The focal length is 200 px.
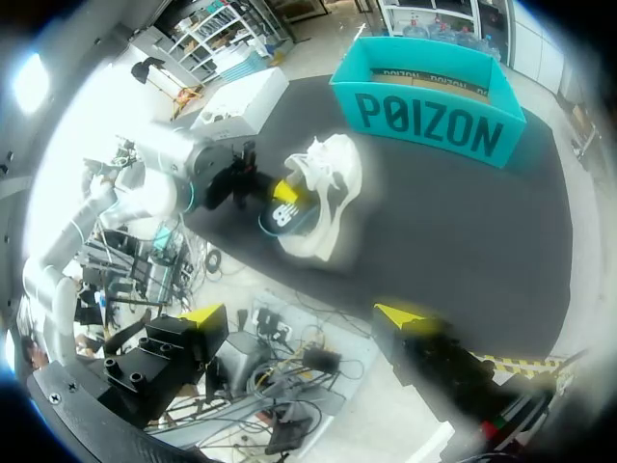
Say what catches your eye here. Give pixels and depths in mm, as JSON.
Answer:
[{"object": "insole", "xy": [285, 217], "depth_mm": 312}, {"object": "teal shoebox", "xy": [433, 107], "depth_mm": 261}, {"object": "shoe", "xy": [333, 183], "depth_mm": 361}]

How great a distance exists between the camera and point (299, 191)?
33.9 centimetres

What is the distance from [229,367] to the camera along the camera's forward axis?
0.910m

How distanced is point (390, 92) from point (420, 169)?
0.566 feet

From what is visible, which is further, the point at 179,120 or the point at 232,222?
the point at 179,120

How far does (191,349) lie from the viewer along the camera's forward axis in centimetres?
6.8

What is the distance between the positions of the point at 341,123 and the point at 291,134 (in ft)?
0.502

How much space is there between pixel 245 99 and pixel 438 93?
24.04 inches

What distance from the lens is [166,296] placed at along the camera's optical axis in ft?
5.600

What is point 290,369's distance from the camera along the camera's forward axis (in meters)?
0.940

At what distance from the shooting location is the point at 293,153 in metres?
0.523

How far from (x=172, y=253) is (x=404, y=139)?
7.101 ft

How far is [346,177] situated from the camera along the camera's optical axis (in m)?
0.382

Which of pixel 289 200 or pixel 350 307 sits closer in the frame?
pixel 289 200

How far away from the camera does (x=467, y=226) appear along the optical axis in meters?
0.294

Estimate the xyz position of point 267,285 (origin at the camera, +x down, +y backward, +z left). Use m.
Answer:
(0.339, -1.313, 0.226)

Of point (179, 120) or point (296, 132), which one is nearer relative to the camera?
point (296, 132)

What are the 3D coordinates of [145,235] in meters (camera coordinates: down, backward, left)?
(0.030, -2.519, 2.463)
